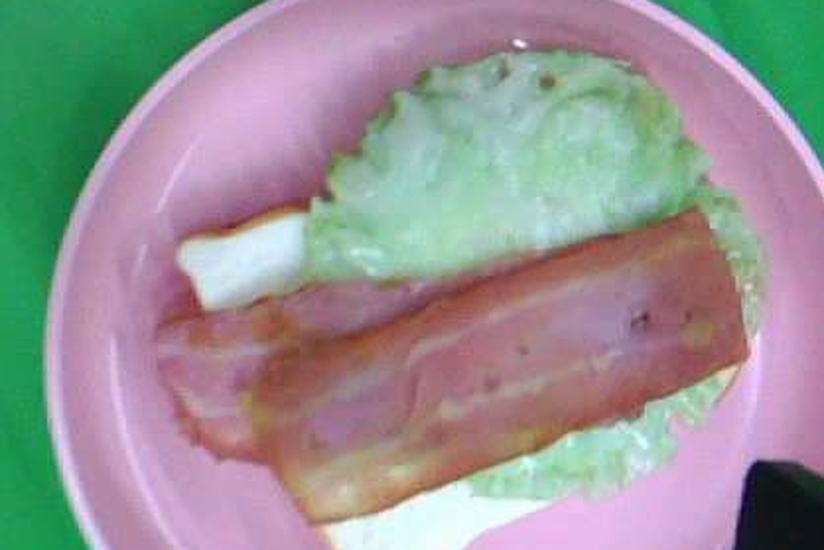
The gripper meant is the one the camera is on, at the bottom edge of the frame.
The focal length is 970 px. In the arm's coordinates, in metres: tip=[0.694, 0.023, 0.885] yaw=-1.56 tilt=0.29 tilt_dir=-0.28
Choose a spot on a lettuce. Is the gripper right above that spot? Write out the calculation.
Lettuce: at (511, 154)
Where the gripper would land: (292, 365)
Offset right in the picture ≈ 0.054 m
Offset up in the picture ≈ 0.052 m
Picture right, in the arm's axes = (cos(yaw), sin(yaw)) = (cos(-1.56), sin(-1.56)) = (0.011, -1.000)
Picture up, in the arm's axes = (-sin(yaw), cos(yaw)) = (1.000, 0.011)
Move = offset right × picture right + offset up × picture up = 0.054 × (0.011, -1.000) + 0.052 × (1.000, 0.011) = (0.053, -0.053) m
Goal = tip + move = (0.694, 0.023) + (0.053, -0.053) = (0.747, -0.030) m
Distance to move = √(0.053² + (-0.053)²) = 0.075 m
Lined up (within 0.02 m)? 0.075 ≥ 0.02, so no
